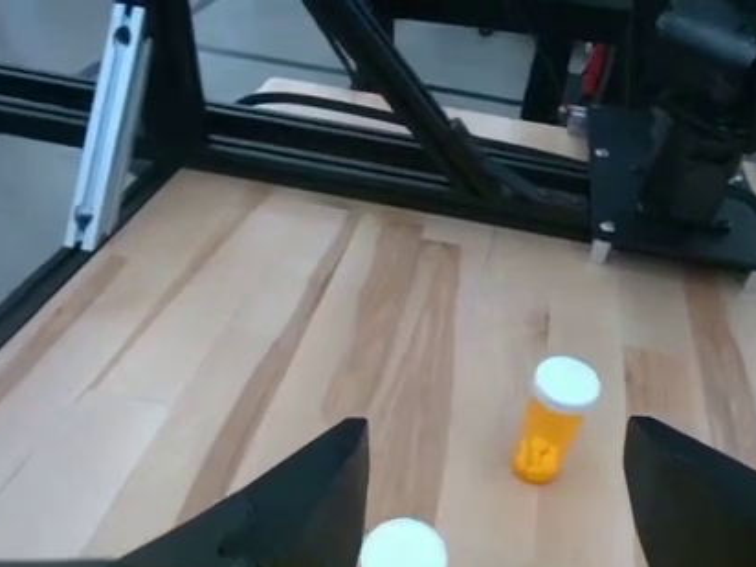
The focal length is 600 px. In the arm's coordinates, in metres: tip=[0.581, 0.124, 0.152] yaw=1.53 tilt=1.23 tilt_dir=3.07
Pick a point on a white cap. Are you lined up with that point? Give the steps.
White cap: at (402, 556)
Where the gripper would land, going straight down: below the image
Error right in the image ~ -0.009 m
Error up in the image ~ 0.023 m
Image right, in the arm's axes = (cos(yaw), sin(yaw)) = (cos(1.53), sin(1.53)) = (0.041, 0.999)
Image up, in the arm's axes = (-sin(yaw), cos(yaw)) = (-0.999, 0.041)
Move = error right * image right + error up * image up = -0.009 * (0.041, 0.999) + 0.023 * (-0.999, 0.041) = (-0.023, -0.008) m
Target = tip + move = (0.581, 0.124) + (-0.023, -0.008) = (0.558, 0.116) m
Length of the move = sqrt((-0.023)**2 + (-0.008)**2) = 0.024 m
Lined up (within 0.02 m)? 0.024 >= 0.02, so no
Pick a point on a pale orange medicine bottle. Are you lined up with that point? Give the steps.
Pale orange medicine bottle: at (564, 395)
Where the gripper would land, going straight down: below the image
Error right in the image ~ 0.052 m
Error up in the image ~ 0.093 m
Image right, in the arm's axes = (cos(yaw), sin(yaw)) = (cos(1.53), sin(1.53)) = (0.041, 0.999)
Image up, in the arm's axes = (-sin(yaw), cos(yaw)) = (-0.999, 0.041)
Move = error right * image right + error up * image up = 0.052 * (0.041, 0.999) + 0.093 * (-0.999, 0.041) = (-0.091, 0.056) m
Target = tip + move = (0.581, 0.124) + (-0.091, 0.056) = (0.490, 0.180) m
Length of the move = sqrt((-0.091)**2 + 0.056**2) = 0.107 m
Lined up (within 0.02 m)? 0.107 >= 0.02, so no
